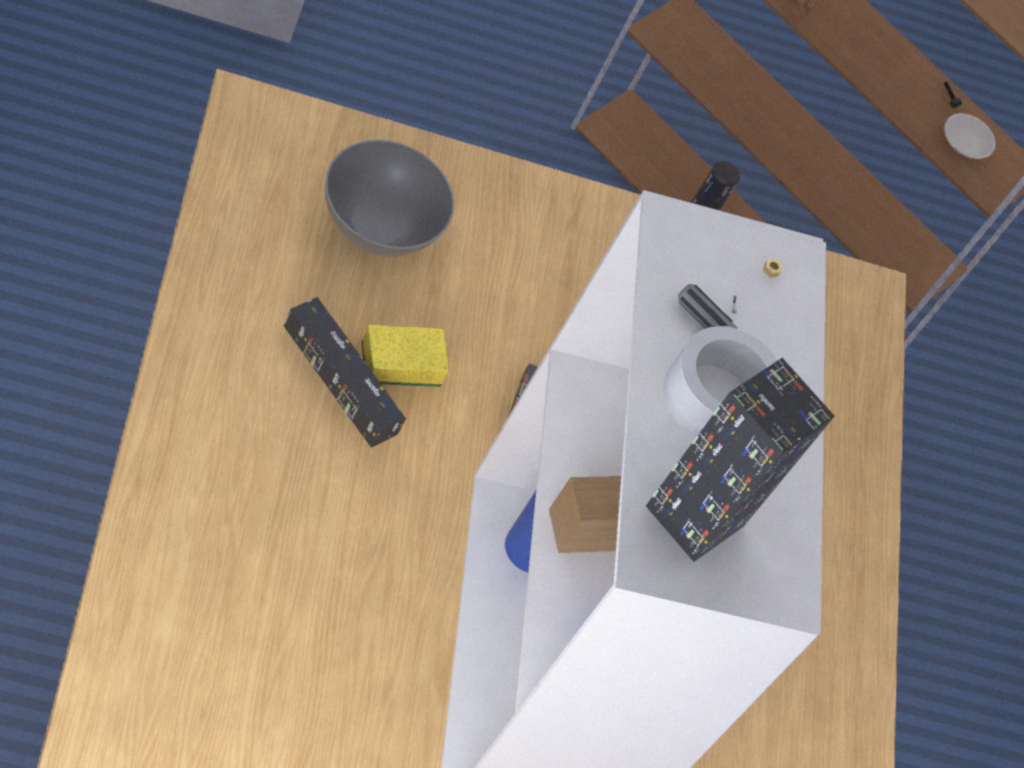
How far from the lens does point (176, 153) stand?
3.897 meters

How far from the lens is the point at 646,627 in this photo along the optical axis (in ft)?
6.945

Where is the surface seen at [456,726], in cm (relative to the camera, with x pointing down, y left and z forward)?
(39.1, 6.3, 260.8)

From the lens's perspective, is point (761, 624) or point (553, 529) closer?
point (761, 624)

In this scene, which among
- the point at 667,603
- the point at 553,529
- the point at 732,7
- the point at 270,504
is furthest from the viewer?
the point at 732,7

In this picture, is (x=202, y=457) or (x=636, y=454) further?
(x=202, y=457)

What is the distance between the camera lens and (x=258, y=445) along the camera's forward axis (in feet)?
8.955

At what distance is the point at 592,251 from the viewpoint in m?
3.042

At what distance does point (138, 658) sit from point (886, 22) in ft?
6.046

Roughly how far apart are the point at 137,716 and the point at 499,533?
1.660ft

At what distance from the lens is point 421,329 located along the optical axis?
2.842 metres

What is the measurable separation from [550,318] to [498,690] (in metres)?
0.545

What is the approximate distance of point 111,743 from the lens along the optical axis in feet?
8.131

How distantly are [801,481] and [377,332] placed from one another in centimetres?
78.8

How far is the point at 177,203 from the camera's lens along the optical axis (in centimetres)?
384.4

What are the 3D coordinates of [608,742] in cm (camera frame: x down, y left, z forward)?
(36.5, -9.8, 232.7)

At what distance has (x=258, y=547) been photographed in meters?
2.658

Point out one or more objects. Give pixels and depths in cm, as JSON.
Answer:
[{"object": "box", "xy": [739, 458], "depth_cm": 198.1}]
